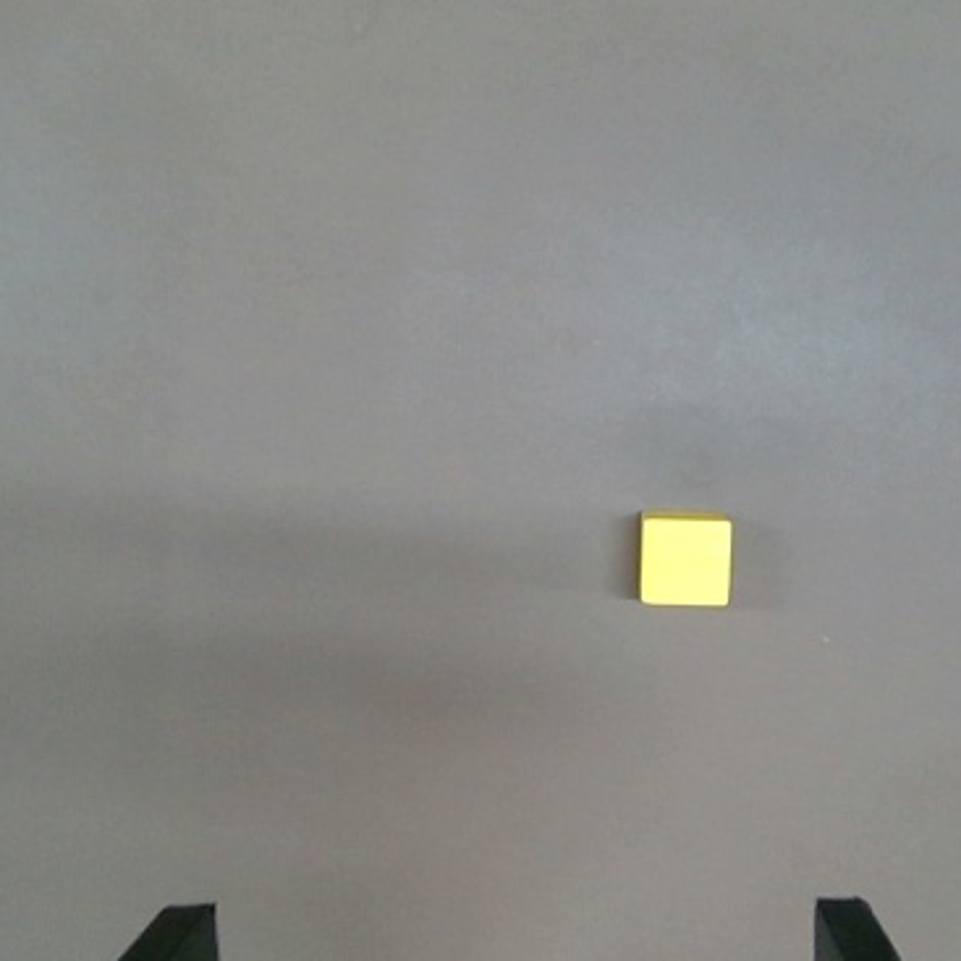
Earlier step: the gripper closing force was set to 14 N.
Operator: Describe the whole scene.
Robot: A small yellow block with slightly rounded corners sits on a plain grey surface, right of centre. Two dark gripper tips poke in at the bottom edge, one on the left and one on the right. The rest of the surface is empty apart from soft shadows and a faint sheen.
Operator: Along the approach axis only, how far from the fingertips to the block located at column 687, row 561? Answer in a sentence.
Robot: The fingertips would draw level with the block located at column 687, row 561 after a forward move of 41.8 centimetres.
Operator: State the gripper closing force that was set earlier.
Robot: 14 N
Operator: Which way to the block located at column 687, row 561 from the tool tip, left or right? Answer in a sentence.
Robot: To line up with the block located at column 687, row 561, the gripper must shift right.
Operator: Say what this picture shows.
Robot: A single yellow block rests on a grey surface, with two dark gripper tips visible at the bottom edge.
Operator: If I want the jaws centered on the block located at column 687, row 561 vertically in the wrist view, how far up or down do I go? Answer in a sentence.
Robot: In the gripper's frame, the block located at column 687, row 561 sits relative to its pointing line, up or down, at 0.6 centimetres up.
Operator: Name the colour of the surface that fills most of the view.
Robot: Grey
